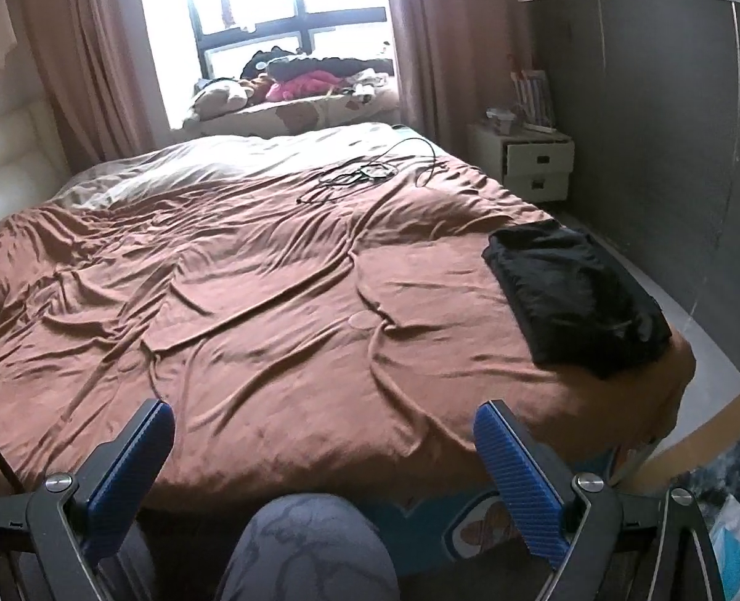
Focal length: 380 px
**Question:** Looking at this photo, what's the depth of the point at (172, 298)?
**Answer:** 59.6 centimetres

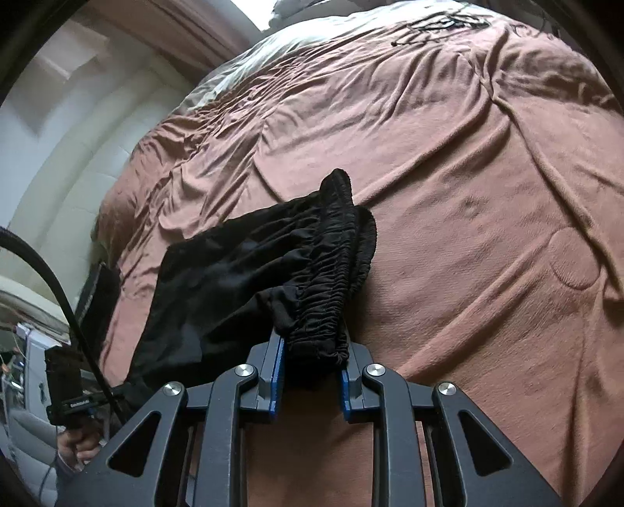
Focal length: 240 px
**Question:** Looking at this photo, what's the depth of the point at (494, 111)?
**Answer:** 18.9 centimetres

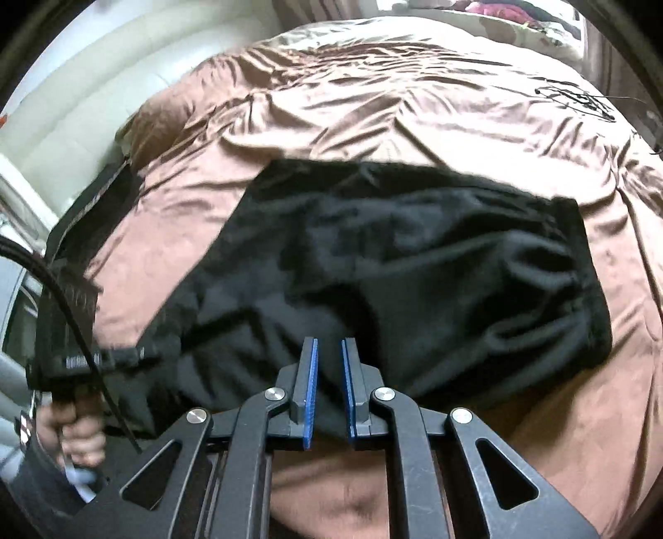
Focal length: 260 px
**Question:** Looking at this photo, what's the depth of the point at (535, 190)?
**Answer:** 22.1 centimetres

